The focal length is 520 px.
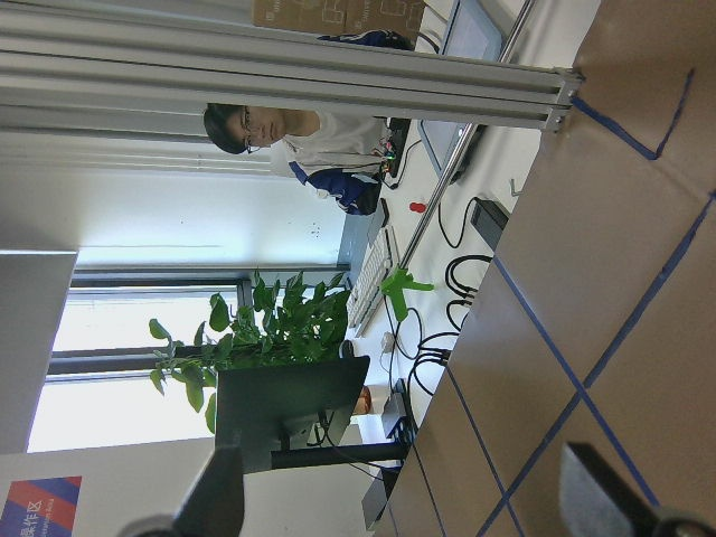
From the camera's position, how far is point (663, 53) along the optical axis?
18.39 inches

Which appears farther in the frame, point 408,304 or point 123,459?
point 123,459

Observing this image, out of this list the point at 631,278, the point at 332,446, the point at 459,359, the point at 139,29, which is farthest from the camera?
the point at 332,446

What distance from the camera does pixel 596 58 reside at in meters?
0.546

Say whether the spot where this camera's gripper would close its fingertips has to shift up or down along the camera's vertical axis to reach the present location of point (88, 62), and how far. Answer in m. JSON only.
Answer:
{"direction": "up", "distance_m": 0.234}

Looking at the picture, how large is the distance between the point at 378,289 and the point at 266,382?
0.452 meters

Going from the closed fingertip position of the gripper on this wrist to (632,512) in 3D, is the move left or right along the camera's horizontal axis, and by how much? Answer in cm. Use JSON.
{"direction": "right", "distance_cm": 4.6}

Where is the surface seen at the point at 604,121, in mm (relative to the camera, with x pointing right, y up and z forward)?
(252, 152, 535)

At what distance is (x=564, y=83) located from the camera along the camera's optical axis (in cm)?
55.7

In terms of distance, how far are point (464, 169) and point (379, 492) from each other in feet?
2.620

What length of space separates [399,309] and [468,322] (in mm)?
321

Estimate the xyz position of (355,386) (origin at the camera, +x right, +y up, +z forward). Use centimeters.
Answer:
(-1.2, -26.3, 116.0)

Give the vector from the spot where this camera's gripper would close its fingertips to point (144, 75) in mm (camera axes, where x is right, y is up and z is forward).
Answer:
(-202, 228, 298)

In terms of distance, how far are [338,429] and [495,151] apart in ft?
2.519

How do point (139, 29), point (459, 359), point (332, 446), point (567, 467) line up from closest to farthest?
1. point (567, 467)
2. point (139, 29)
3. point (459, 359)
4. point (332, 446)

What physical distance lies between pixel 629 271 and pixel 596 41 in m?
0.244

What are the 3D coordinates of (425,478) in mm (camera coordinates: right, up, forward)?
(124, -399, 989)

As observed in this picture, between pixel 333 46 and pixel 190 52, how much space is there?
0.424 feet

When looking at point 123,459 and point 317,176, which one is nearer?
point 317,176

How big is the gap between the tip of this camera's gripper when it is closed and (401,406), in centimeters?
112.5

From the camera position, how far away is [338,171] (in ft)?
5.632

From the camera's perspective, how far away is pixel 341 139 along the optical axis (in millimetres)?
1631

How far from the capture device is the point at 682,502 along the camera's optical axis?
0.454 meters

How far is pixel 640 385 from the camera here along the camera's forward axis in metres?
0.498

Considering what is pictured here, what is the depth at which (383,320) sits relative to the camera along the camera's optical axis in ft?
4.698

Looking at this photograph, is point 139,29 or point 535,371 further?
point 535,371

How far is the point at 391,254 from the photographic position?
1.312 m
